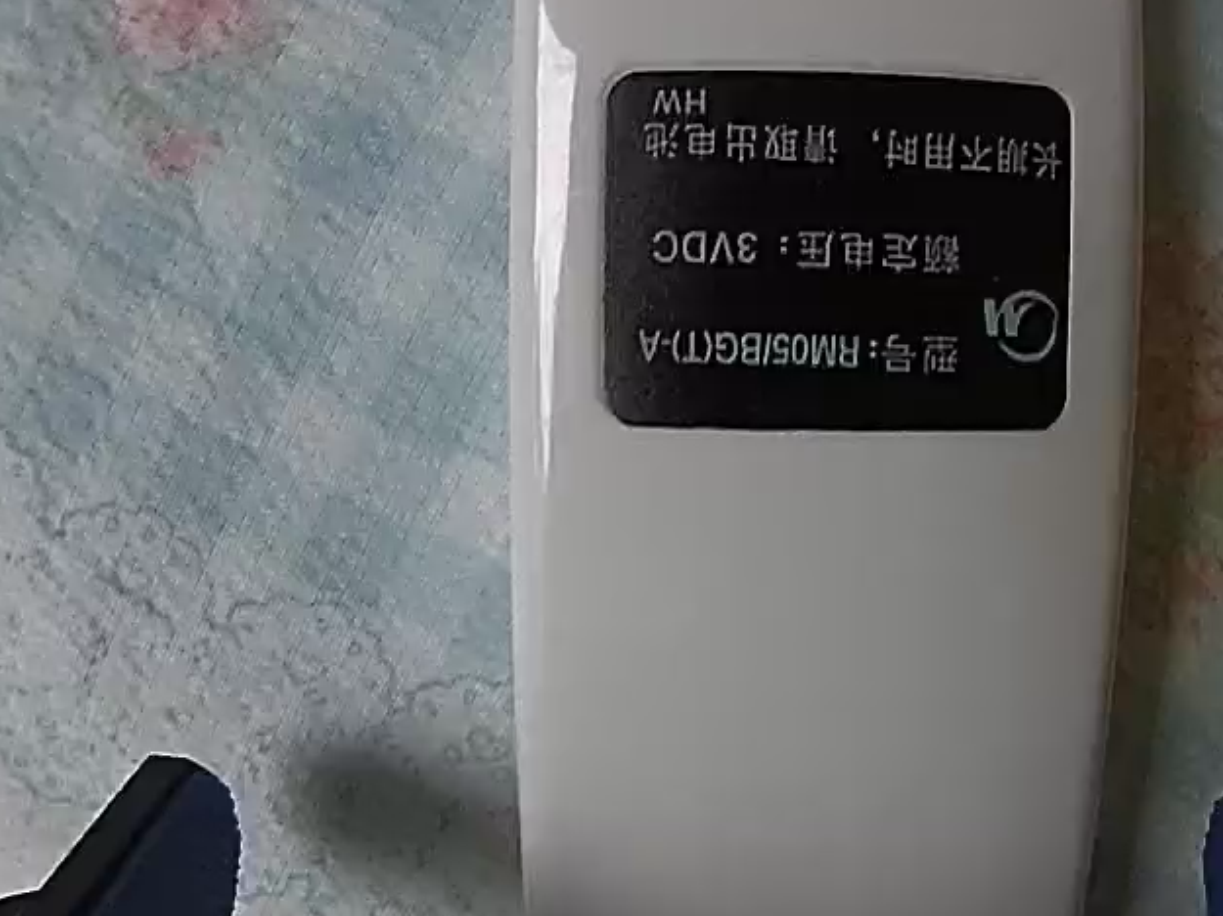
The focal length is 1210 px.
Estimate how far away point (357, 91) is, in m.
0.110
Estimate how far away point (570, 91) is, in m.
0.095
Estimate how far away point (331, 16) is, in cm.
10.9
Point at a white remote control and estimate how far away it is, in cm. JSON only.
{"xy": [828, 22], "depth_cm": 9.5}
